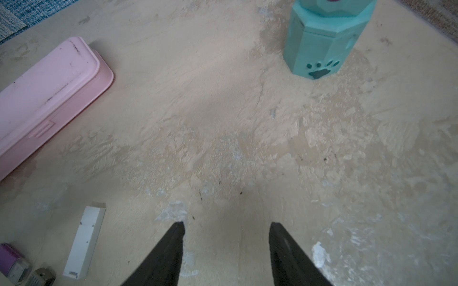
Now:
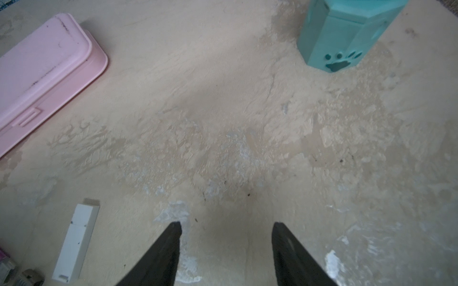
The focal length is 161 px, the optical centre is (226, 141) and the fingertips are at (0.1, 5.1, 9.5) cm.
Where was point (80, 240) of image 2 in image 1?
[89, 239]
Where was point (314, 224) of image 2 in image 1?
[302, 218]
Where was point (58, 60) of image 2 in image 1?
[70, 77]
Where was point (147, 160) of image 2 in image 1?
[149, 164]
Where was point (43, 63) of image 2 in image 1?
[56, 80]
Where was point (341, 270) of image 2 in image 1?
[327, 260]
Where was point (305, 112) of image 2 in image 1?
[291, 116]
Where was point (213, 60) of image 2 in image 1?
[208, 73]
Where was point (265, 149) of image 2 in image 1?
[256, 151]
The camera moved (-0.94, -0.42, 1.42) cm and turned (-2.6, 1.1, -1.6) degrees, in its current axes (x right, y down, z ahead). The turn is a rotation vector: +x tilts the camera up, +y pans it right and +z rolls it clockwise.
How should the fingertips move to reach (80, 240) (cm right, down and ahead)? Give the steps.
Match in image 1: (89, 239)
Lens distortion: small
With the camera's turn undone = (89, 239) rotated by (2.6, -1.1, 1.6) degrees = (85, 227)
Shift in y = 227 - 240 = -13 px
Pixels from centre = 227 - 141 = 86 px
Depth = (focal length * move down - pixels from centre * move ahead) / shift = (161 * (-0.42) - 86 * 1.42) / (-13) = (-67.62 - 122.12) / (-13) = -189.74 / (-13) = 14.6 cm
Right of the camera ~ -13.2 cm
Down from the camera ~ 8.4 cm
From the fingertips = (right, down, depth) - fingertips = (-13.2, 8.4, 14.6) - (0.1, 5.1, 9.5) = (-13.3, 3.3, 5.1) cm
Between the fingers? no
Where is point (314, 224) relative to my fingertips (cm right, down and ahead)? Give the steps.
Match in image 1: (302, 218)
Lens distortion: small
With the camera's turn undone = (302, 218) rotated by (2.6, -1.1, 1.6) degrees = (295, 211)
Shift in x = 295 - 314 = -19 px
Pixels from centre = 295 - 226 = 69 px
Depth = (focal length * move right - pixels from centre * move ahead) / shift = (161 * (-0.94) - 69 * 1.42) / (-19) = (-151.34 - 97.98) / (-19) = -249.32 / (-19) = 13.1 cm
Right of the camera ~ 7.2 cm
Down from the camera ~ 6.3 cm
From the fingertips = (right, down, depth) - fingertips = (7.2, 6.3, 13.1) - (0.1, 5.1, 9.5) = (7.1, 1.2, 3.6) cm
Between the fingers? no
